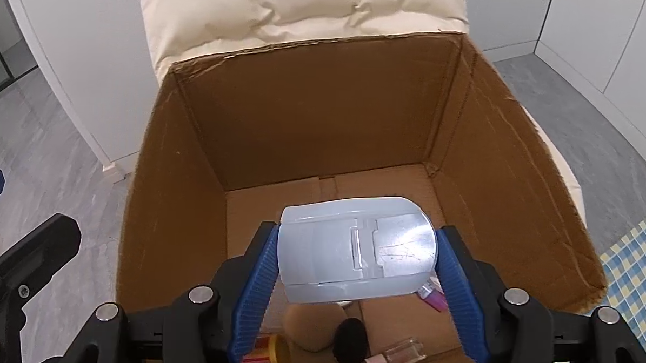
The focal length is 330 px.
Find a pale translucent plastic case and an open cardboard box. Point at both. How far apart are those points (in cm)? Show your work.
Pale translucent plastic case: at (357, 246), depth ≈ 11.5 cm
Open cardboard box: at (331, 106), depth ≈ 35.2 cm
Difference in the image plane ≈ 8.1 cm
Depth difference = 35.2 - 11.5 = 23.7 cm
Distance = √(difference in the image plane² + depth difference²) = √(8.1² + 23.7²) = 25.0 cm
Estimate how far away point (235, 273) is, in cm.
8.4
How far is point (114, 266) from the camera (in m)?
0.748
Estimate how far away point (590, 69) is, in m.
1.148
